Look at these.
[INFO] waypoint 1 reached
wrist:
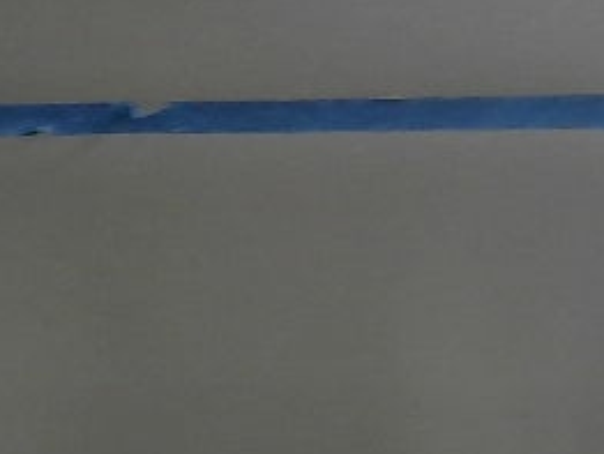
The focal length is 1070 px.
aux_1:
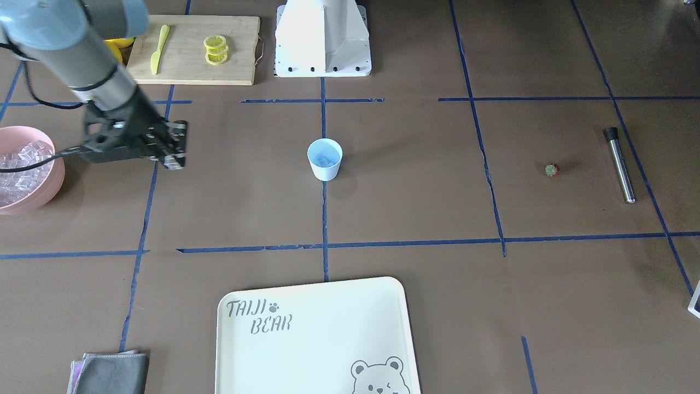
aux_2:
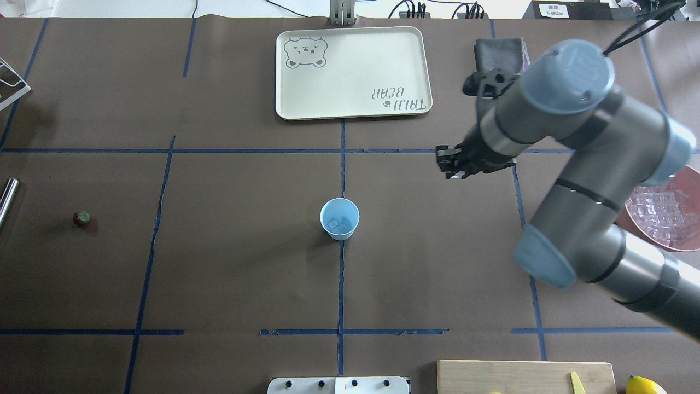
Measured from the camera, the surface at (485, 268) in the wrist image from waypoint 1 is 310 mm away.
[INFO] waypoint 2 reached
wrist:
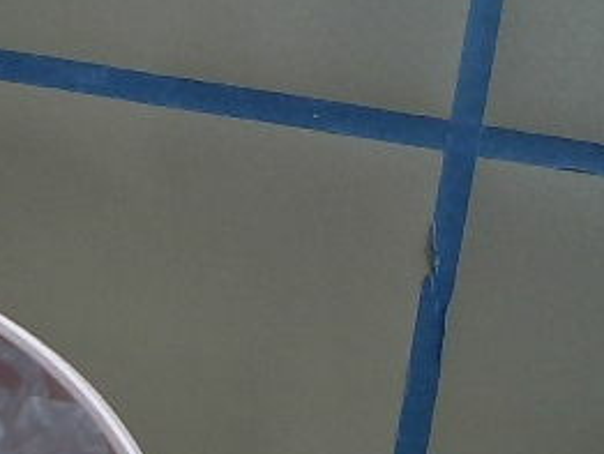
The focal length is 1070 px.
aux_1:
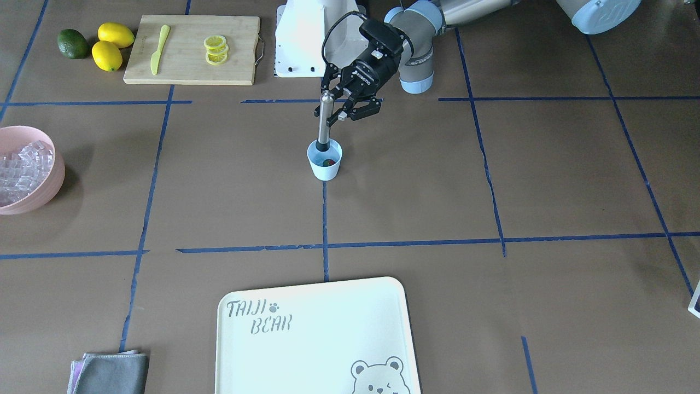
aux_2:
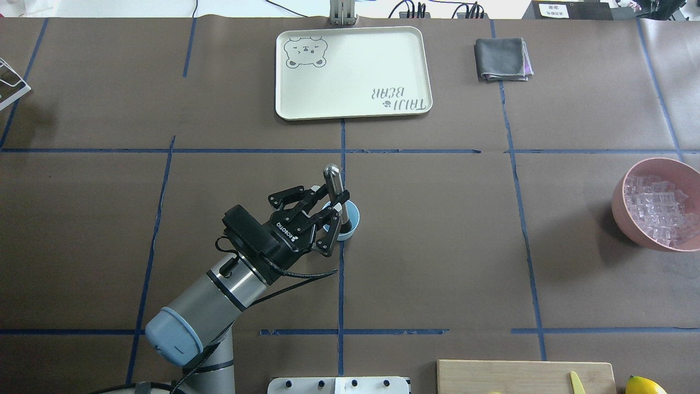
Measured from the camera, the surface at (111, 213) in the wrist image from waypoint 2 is 343 mm away.
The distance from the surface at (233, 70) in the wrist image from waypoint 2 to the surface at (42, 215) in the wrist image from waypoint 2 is 78 mm.
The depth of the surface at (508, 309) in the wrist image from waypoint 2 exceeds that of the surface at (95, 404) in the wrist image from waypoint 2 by 90 mm.
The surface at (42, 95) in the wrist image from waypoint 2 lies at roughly 346 mm from the camera.
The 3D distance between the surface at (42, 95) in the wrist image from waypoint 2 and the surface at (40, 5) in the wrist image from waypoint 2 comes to 30 mm.
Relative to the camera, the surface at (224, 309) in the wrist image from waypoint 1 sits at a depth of 316 mm.
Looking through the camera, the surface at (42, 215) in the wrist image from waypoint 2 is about 344 mm away.
